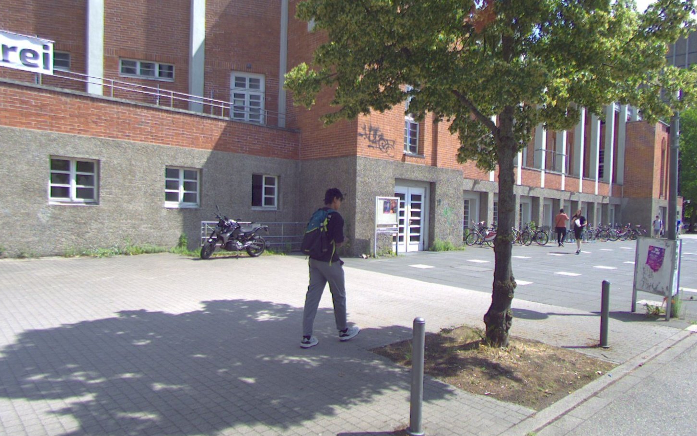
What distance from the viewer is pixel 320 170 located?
1617 centimetres

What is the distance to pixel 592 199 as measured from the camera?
112ft

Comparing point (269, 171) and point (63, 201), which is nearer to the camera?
point (63, 201)

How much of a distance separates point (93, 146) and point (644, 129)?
131ft

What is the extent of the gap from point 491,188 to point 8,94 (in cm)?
2049

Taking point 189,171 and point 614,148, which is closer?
point 189,171

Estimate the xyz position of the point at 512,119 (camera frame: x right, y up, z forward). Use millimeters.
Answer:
(1773, 1028, 5242)

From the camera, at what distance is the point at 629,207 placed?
1529 inches

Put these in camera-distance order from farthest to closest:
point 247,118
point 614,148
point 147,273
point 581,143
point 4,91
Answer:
1. point 614,148
2. point 581,143
3. point 247,118
4. point 4,91
5. point 147,273

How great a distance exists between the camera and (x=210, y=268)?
1081 centimetres

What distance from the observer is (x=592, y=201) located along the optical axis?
115ft

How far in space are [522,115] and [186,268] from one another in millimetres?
7680

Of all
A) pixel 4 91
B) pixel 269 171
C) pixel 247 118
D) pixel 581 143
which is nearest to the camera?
pixel 4 91

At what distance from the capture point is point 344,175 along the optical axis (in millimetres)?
15280

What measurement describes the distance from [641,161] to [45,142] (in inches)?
1599

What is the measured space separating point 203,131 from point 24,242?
5.63 metres

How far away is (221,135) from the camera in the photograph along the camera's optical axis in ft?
48.7

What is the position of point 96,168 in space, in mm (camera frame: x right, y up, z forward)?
(-6745, 1269, 12505)

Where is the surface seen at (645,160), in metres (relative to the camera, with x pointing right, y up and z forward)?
(23.19, 4.28, 38.07)

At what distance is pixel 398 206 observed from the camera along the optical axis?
1548 centimetres

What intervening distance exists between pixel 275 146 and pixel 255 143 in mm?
787

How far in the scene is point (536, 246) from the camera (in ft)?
73.9

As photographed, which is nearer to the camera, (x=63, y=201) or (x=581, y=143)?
(x=63, y=201)
